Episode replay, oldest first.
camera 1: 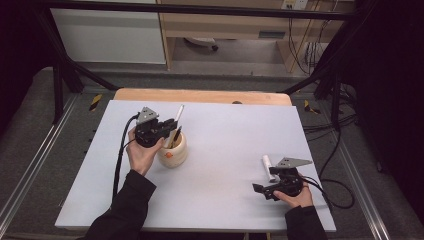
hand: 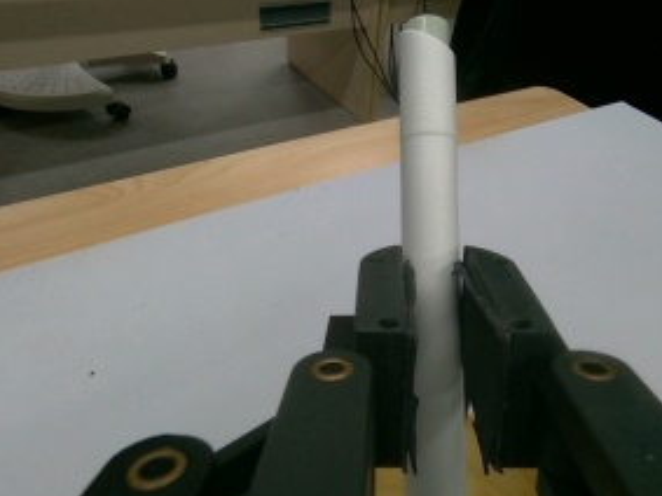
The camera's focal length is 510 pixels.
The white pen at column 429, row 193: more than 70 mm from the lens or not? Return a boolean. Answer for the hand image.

True

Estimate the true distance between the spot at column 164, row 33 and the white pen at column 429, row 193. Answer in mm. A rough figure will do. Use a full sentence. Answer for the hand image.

The straight-line distance between the spot at column 164, row 33 and the white pen at column 429, row 193 is 1329 mm.

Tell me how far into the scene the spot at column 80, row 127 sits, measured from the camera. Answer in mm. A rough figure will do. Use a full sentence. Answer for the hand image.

Relative to the camera, the spot at column 80, row 127 sits at a depth of 1600 mm.

